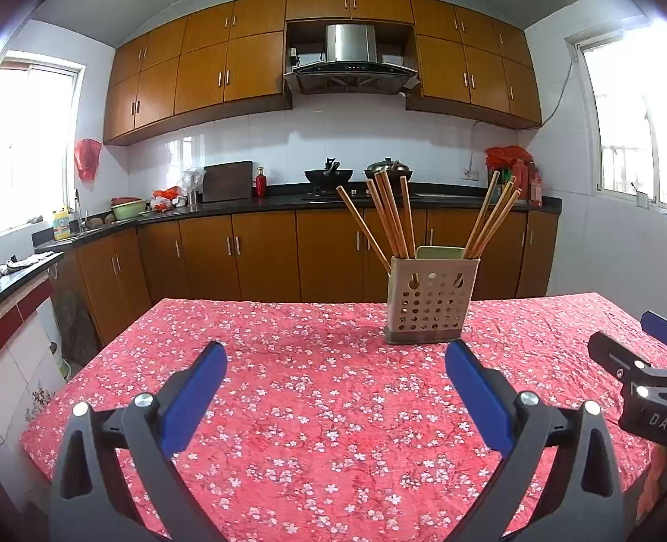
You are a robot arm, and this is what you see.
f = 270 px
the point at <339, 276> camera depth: 156 cm
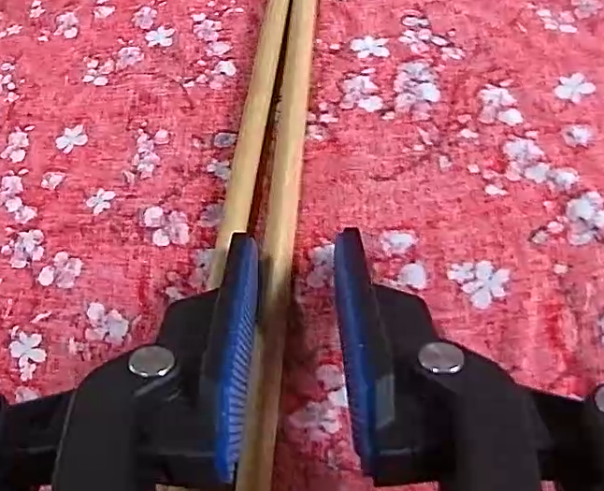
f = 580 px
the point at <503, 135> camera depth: 14 cm
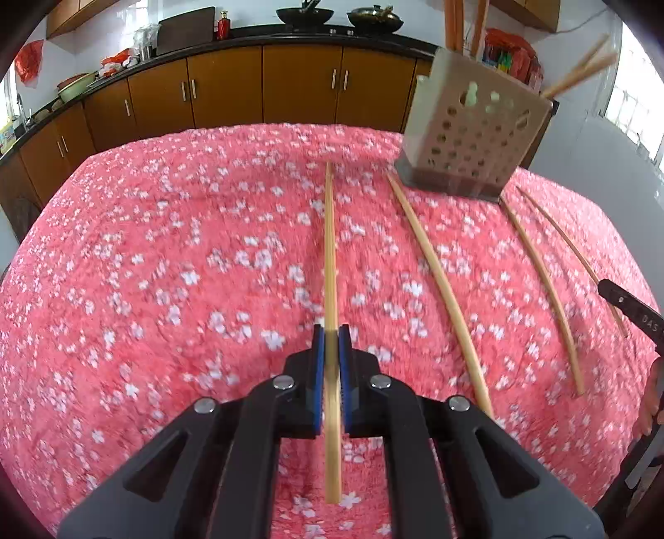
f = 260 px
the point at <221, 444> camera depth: 6 cm
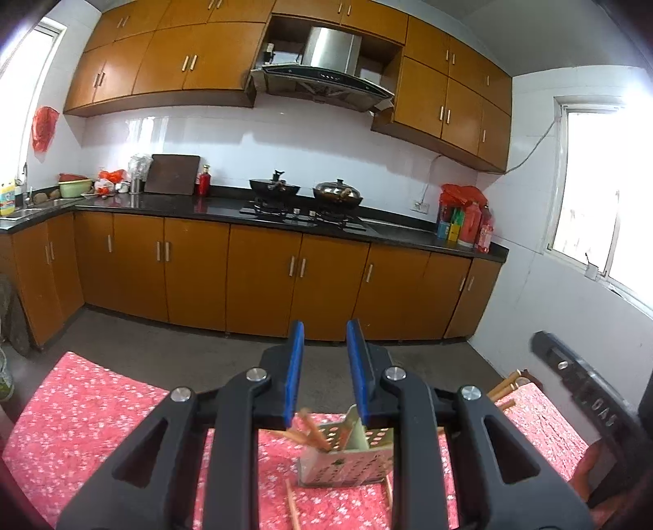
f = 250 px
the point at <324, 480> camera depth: 24 cm
